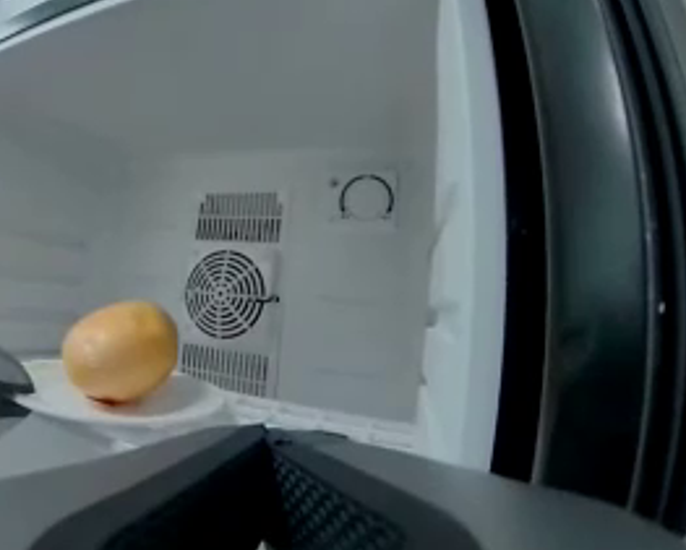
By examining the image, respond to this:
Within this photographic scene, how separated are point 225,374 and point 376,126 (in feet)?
0.79

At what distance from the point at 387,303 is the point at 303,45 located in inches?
7.73

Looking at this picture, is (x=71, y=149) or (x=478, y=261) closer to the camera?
(x=478, y=261)

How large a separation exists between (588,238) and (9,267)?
1.255ft

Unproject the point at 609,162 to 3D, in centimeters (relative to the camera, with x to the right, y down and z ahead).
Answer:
(5.4, -2.1, 7.3)

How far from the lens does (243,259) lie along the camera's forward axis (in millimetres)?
337

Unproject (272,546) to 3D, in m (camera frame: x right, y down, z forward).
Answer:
(-0.017, 0.079, 0.102)

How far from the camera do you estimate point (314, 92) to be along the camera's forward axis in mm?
241

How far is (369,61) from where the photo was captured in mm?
201

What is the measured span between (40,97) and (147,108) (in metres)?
0.09

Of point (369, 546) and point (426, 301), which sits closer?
point (369, 546)

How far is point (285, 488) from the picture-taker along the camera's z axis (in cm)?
9.6

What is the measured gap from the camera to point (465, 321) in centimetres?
11.6

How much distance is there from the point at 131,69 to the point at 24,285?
0.731 feet

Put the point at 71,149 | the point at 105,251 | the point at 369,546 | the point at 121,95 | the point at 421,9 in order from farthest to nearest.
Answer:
the point at 105,251 > the point at 71,149 > the point at 121,95 > the point at 421,9 > the point at 369,546

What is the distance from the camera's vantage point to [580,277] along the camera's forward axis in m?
0.08

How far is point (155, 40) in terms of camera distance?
0.18 metres

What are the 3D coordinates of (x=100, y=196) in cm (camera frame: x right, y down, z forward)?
(-25.4, -8.1, 35.9)

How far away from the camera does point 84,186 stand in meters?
0.34

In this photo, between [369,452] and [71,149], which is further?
[71,149]

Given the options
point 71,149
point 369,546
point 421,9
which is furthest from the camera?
point 71,149

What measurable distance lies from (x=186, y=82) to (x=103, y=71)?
0.190ft

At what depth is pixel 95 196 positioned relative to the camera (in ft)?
1.15
